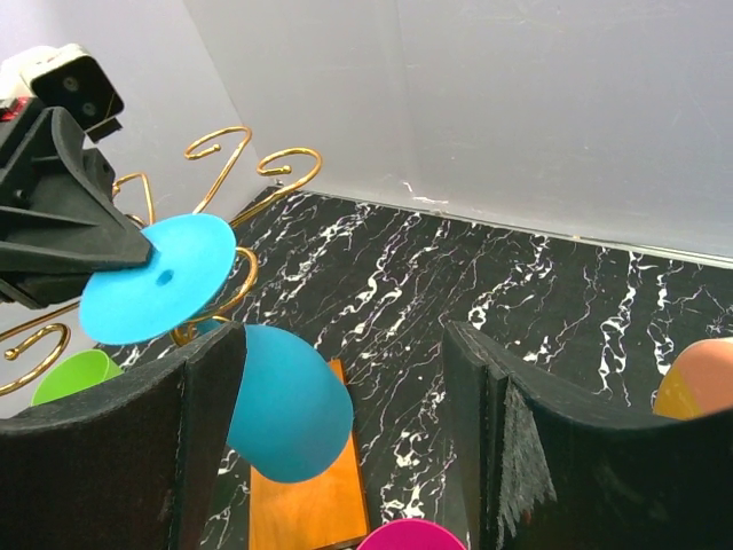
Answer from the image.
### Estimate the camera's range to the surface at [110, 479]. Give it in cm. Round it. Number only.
7

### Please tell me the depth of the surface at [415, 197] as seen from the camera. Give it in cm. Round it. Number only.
79

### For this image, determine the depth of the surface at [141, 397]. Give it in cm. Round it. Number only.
8

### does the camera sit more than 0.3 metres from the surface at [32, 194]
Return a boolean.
False

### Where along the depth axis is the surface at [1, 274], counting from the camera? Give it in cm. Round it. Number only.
22

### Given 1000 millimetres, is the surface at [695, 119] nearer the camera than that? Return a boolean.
True

